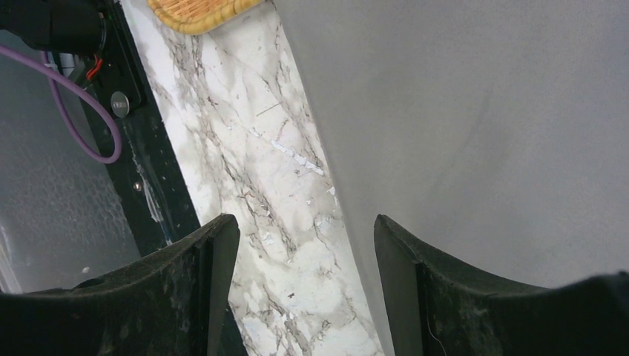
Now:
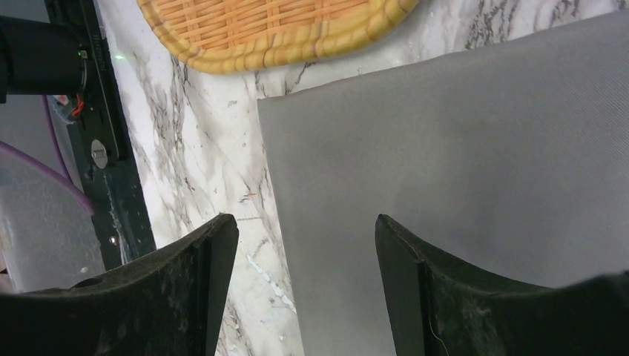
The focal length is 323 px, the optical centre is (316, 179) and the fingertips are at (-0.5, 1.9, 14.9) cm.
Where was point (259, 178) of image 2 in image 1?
[275, 70]
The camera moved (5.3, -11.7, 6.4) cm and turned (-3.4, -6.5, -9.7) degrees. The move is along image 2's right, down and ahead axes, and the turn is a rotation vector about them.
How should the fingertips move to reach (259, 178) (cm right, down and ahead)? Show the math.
Match in image 1: (275, 70)
Lens distortion: small
Without the rotation = (275, 70) rotated by (3.4, 6.5, 9.7) degrees = (332, 46)
Parallax in y = 46 − 178 = -132 px
Pixels from centre = 46 − 179 = -133 px
Depth = (focal length × move down − pixels from centre × move ahead) / parallax = (323 × (-11.7) − (-133) × 6.4) / (-132) = (-3779.1 − (-851.2)) / (-132) = -2927.9 / (-132) = 22.2 cm
Right of the camera = (x − centre x) × depth / focal length = (259 − 316) × 22.2 / 323 = -3.9 cm
Down from the camera = (y − centre y) × depth / focal length = (178 − 179) × 22.2 / 323 = -0.1 cm
From the fingertips = (right, down, depth) − fingertips = (-3.9, -0.1, 22.2) − (-0.5, 1.9, 14.9) = (-3.4, -2.0, 7.3) cm
Between the fingers? no
